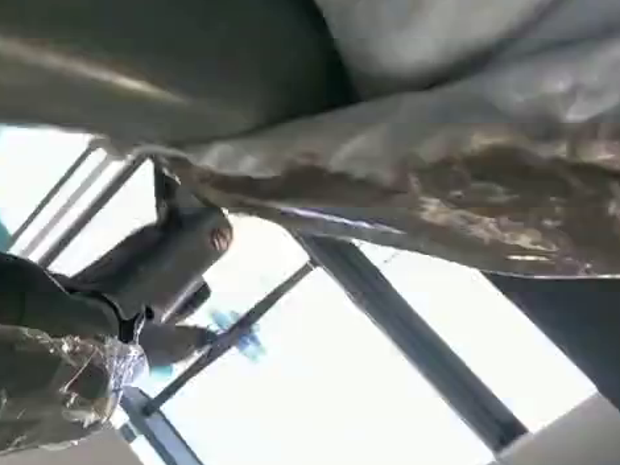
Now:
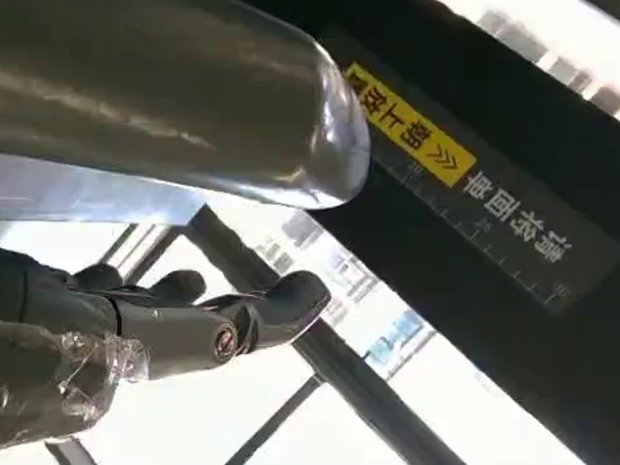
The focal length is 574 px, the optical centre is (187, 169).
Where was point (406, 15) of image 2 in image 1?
out of view
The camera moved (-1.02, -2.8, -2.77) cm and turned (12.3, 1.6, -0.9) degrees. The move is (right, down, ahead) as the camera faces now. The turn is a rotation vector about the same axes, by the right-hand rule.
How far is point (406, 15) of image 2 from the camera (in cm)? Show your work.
In image 1: out of view, so can't triangulate
Depth by eye ≈ 34.4 cm
